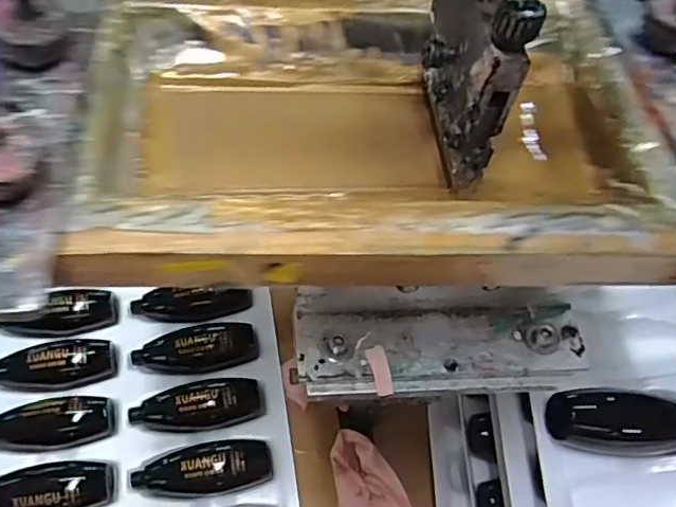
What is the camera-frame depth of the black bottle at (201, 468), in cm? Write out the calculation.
Edge pixels: (130, 481), (272, 459)
Real size across the line of sight ≈ 10.8 cm
Apparent size = √((272 − 130)² + (481 − 459)²) = 144 px
Focal length ≈ 600 px
Depth = focal length × real size ÷ apparent size = 600 × 10.8 ÷ 144 = 45.0 cm
